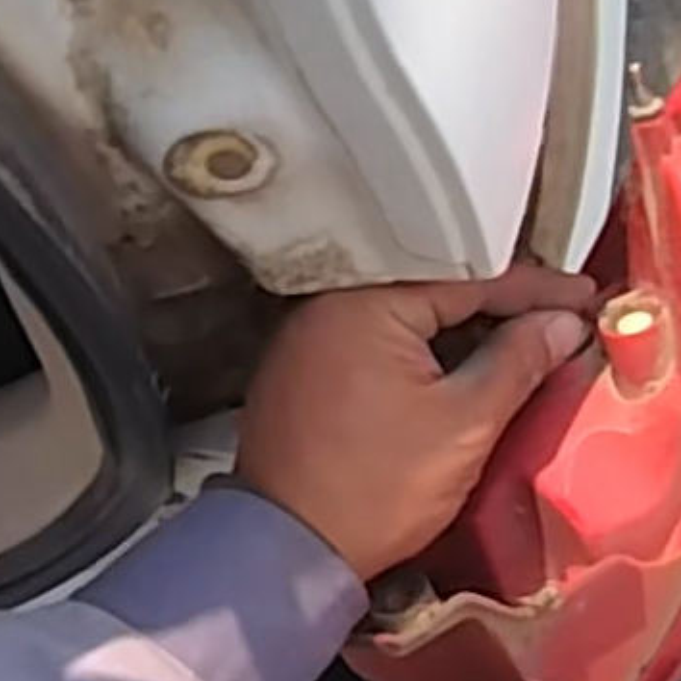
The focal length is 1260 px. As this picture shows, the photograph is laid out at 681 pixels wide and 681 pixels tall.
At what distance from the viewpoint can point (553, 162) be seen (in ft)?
1.675

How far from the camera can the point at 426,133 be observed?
0.324 meters

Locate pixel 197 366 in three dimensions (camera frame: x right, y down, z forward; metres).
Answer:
(-0.051, 0.010, 0.454)

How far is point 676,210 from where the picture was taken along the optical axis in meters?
0.381

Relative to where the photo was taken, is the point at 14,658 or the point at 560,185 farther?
the point at 560,185

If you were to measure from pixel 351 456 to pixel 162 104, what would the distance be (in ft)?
0.367

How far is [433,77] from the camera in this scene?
1.043 ft

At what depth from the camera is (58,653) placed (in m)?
0.348

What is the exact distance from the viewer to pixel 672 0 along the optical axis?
1.378 metres

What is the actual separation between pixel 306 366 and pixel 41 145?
0.318ft

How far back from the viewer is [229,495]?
37.0 cm

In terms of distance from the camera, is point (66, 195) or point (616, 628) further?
point (616, 628)

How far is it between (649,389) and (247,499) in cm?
13.7

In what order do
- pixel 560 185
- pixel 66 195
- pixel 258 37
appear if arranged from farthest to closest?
pixel 560 185 → pixel 66 195 → pixel 258 37

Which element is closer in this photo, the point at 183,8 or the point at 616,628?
the point at 183,8

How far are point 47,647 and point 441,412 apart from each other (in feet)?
0.429

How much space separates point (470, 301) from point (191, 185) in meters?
0.099

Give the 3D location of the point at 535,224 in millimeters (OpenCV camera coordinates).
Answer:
(82, -49, 533)

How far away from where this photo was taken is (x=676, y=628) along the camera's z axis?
1.357 feet

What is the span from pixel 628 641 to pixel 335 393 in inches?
5.25

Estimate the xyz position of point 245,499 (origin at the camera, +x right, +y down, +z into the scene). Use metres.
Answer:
(-0.028, 0.047, 0.369)

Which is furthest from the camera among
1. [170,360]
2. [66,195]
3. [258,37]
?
[170,360]

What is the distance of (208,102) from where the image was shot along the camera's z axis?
33.0 cm
